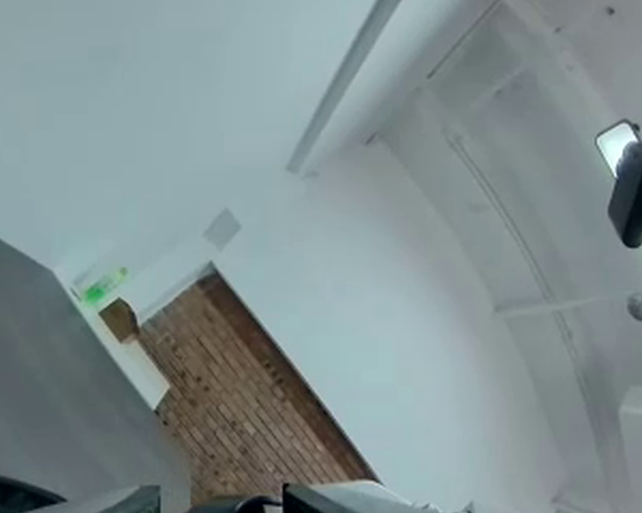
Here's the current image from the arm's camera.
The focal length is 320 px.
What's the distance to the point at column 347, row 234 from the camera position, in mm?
2314
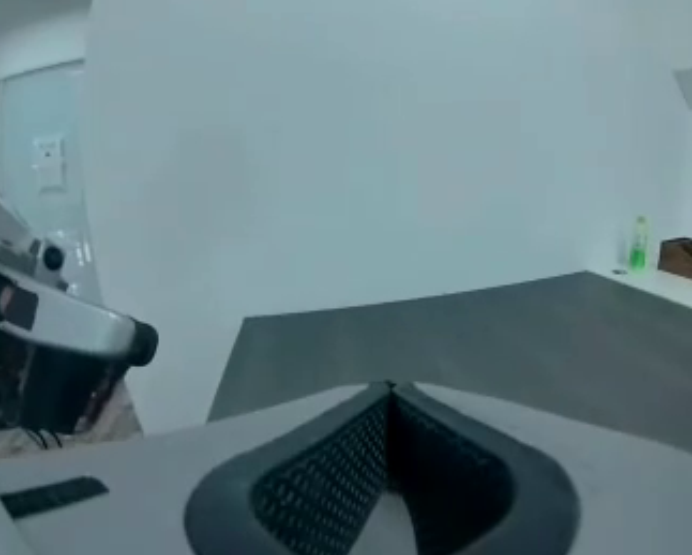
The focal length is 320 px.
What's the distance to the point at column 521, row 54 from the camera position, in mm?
793
